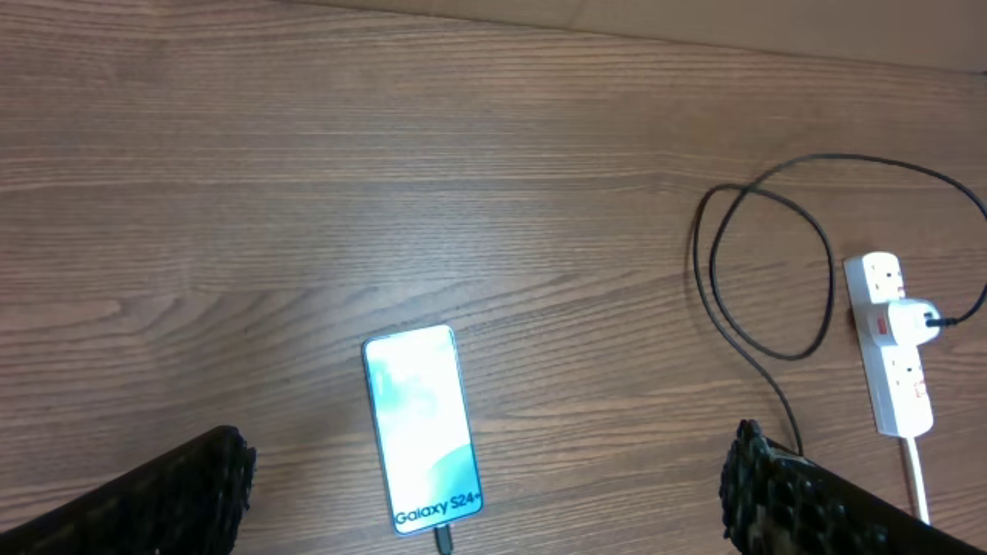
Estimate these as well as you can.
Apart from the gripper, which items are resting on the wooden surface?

A phone, a black cable, a white plug and a white power strip

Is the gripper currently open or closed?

The gripper is open.

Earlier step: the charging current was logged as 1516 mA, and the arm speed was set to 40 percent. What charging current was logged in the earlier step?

The logged charging current was 1516 mA.

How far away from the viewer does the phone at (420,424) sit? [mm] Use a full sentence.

The camera sees the phone at (420,424) at a depth of 411 millimeters.

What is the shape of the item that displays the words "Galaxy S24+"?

Rectangular with slightly rounded corners

